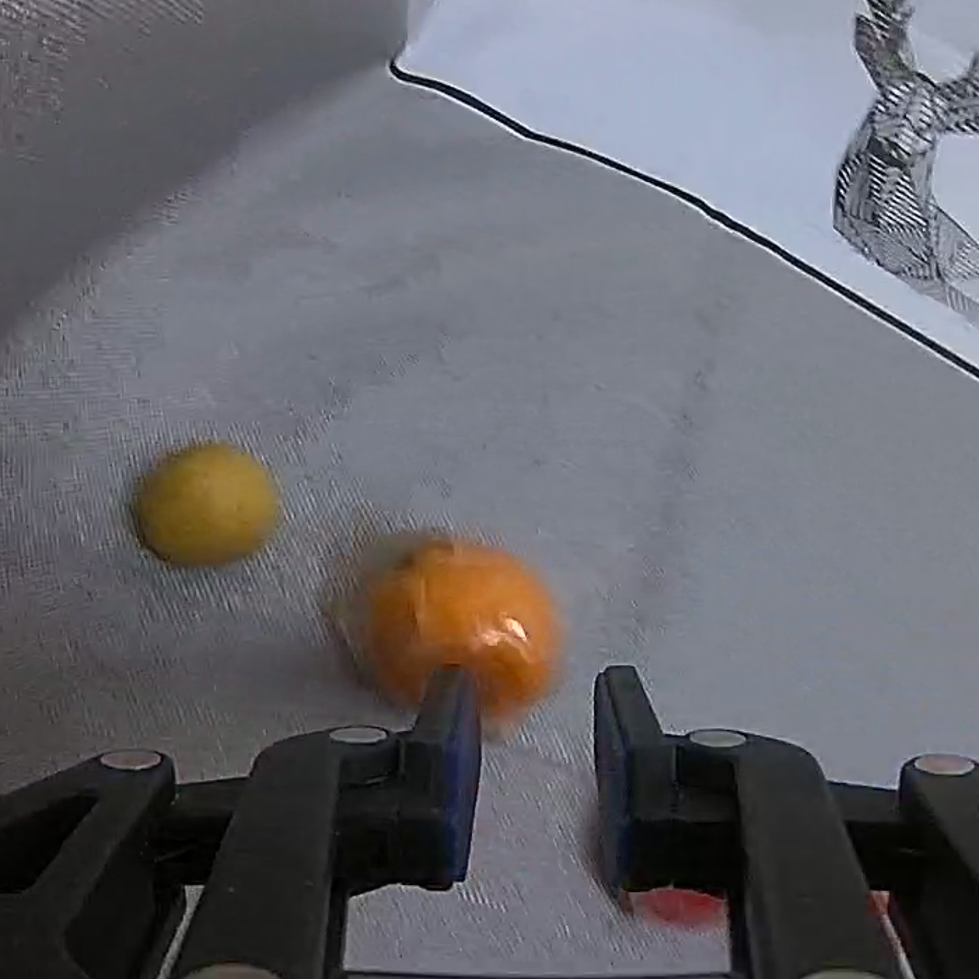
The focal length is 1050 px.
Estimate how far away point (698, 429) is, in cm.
30.2
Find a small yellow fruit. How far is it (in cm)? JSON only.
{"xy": [206, 504], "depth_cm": 20.9}
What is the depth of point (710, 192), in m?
0.373
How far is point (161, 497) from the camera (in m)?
0.209
